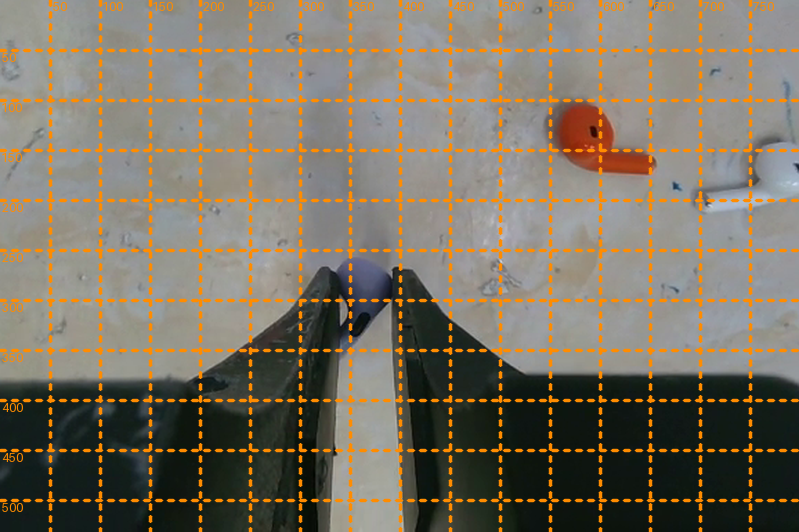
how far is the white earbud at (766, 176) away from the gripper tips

121 millimetres

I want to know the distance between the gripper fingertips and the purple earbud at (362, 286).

13 millimetres

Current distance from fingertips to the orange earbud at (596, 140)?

73 millimetres

